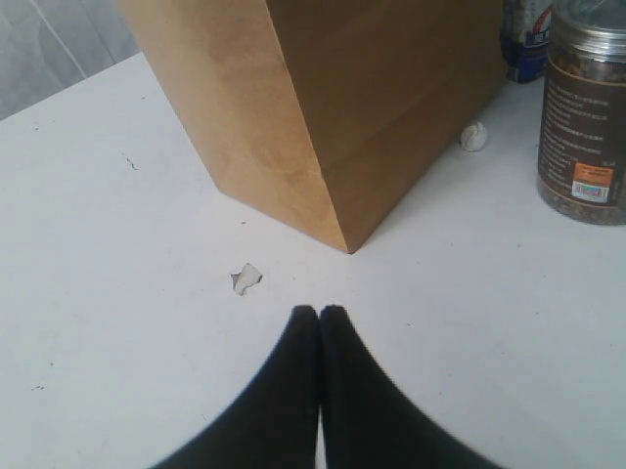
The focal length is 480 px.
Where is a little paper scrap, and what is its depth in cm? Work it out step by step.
Pixel: (246, 277)
Endpoints: (232, 287), (257, 269)
Span in the image = sqrt((257 - 232)^2 + (287 - 269)^2) = 31 px
True span ≈ 2.0 cm
Distance = focal length * true span / span in the image = 480 * 2.0 / 31 = 31.0 cm
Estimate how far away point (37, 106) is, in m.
0.639
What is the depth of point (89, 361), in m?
0.305
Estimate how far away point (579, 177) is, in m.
0.268
